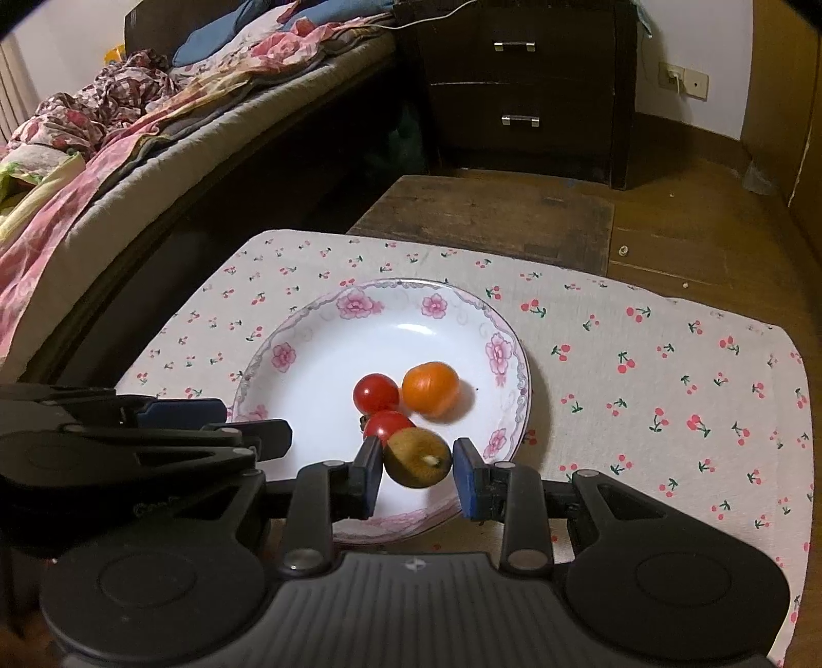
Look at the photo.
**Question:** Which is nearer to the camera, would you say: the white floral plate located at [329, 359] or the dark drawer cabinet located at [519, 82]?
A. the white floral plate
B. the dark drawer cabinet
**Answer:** A. the white floral plate

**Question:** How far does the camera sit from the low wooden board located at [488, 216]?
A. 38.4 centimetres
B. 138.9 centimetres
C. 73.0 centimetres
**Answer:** A. 38.4 centimetres

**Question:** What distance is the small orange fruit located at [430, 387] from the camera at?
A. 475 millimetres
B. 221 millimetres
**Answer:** B. 221 millimetres

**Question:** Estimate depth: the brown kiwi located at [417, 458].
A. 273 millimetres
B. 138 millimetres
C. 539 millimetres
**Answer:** B. 138 millimetres

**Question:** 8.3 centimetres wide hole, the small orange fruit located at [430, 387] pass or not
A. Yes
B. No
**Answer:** A. Yes

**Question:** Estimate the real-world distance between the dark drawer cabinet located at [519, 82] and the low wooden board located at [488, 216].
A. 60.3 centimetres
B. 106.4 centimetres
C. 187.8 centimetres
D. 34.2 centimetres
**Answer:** A. 60.3 centimetres

